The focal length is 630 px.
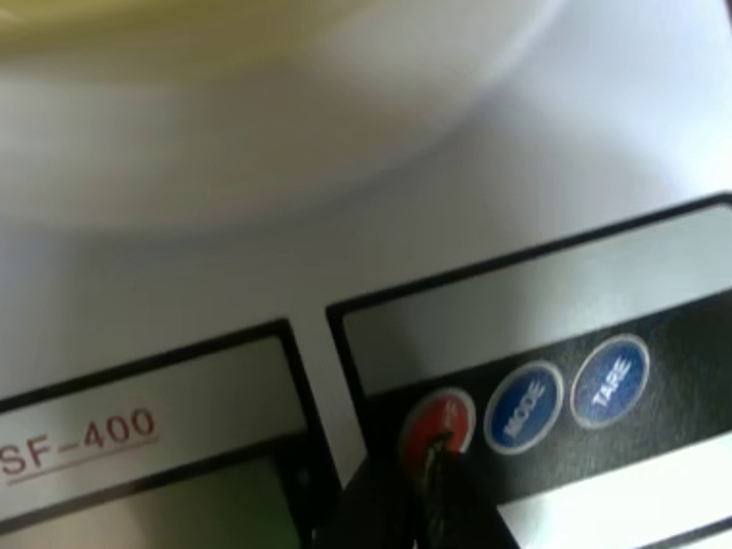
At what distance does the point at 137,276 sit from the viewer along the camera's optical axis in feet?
0.30

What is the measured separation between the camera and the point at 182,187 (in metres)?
0.09

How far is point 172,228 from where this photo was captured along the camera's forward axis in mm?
88

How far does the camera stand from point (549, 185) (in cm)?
9.2

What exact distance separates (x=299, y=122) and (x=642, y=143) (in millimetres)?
51

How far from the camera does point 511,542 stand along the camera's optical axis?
68mm

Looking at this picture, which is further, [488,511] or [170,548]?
[170,548]

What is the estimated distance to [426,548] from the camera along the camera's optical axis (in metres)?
0.09

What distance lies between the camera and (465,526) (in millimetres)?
71

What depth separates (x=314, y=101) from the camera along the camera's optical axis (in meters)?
0.09

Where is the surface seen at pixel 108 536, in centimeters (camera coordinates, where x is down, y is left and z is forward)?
(3.9, 3.8, 9.6)

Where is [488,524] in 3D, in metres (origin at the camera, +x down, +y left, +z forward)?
(0.029, -0.014, 0.072)

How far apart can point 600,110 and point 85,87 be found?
0.234 feet

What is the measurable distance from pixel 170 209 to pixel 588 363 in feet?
0.21

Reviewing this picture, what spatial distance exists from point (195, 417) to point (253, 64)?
0.05 meters

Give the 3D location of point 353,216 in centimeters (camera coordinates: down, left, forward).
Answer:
(-0.8, 0.2, 9.1)

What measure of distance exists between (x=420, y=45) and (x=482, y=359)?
0.152 ft

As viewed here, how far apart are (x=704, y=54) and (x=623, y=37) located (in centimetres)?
1.4

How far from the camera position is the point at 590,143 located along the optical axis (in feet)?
0.30
